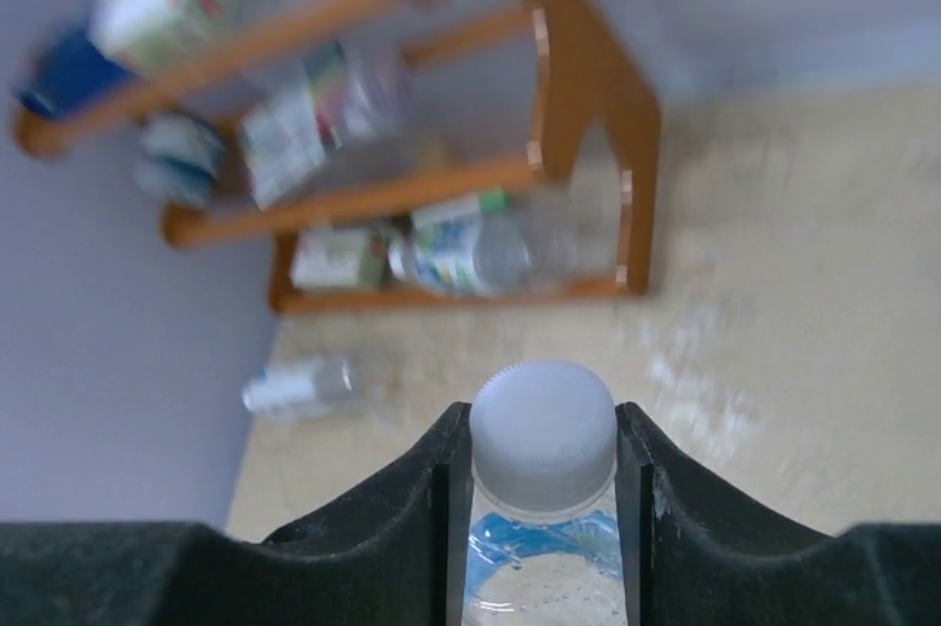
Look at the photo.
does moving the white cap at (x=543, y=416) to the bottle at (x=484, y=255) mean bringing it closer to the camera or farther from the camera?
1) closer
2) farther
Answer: 2)
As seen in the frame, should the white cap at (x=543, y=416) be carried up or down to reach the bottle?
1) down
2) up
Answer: 2)
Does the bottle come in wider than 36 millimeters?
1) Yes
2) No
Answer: 1)
